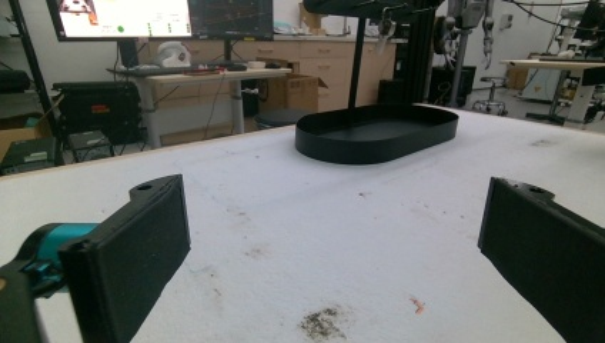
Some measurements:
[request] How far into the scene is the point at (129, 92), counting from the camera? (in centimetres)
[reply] 244.5 cm
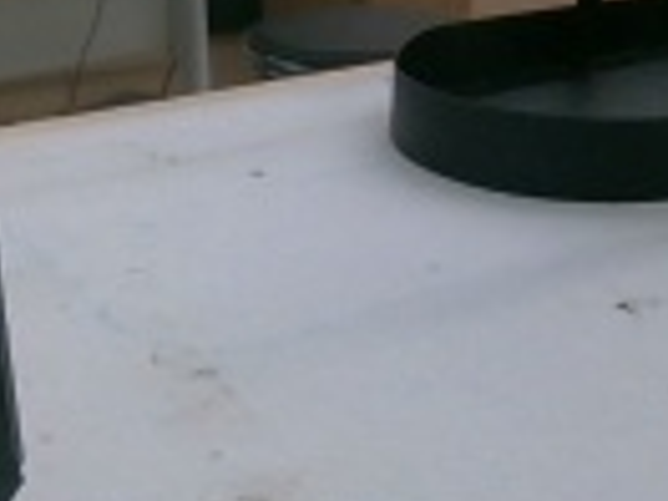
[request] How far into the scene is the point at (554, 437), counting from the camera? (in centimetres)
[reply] 24.1 cm
